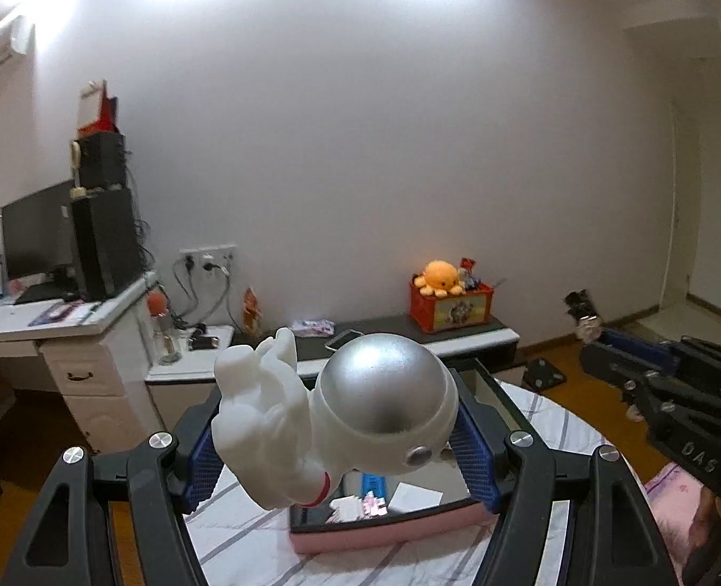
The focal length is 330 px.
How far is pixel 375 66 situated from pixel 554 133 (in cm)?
101.7

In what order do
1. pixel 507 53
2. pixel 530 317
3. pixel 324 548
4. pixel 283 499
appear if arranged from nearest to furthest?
pixel 283 499, pixel 324 548, pixel 507 53, pixel 530 317

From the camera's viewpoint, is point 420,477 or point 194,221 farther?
point 194,221

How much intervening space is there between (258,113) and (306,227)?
0.497 m

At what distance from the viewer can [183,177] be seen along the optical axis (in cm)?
108.2

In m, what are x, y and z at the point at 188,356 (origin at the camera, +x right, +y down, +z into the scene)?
(-0.626, 0.237, 1.064)

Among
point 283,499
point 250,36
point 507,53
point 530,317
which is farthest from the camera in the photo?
point 530,317

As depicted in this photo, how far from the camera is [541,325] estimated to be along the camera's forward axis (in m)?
1.743

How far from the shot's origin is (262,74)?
102.0 centimetres

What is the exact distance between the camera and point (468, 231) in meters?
1.435

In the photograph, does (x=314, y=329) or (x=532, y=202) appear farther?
(x=532, y=202)

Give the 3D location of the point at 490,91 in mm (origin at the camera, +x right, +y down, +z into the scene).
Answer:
(626, -935, 1235)

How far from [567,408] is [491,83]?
158.3cm

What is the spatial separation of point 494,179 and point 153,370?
164.1 centimetres

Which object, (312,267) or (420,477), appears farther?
(312,267)

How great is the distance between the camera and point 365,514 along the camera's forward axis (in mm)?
251

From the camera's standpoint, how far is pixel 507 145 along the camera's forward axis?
4.403 feet

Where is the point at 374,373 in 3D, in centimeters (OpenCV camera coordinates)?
(0.4, 2.0, 8.0)

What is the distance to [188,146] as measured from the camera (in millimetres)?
1047

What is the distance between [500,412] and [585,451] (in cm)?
14.1

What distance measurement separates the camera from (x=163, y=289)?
3.924ft

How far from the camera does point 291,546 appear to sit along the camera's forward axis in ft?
0.797

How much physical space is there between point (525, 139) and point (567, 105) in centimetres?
44.4
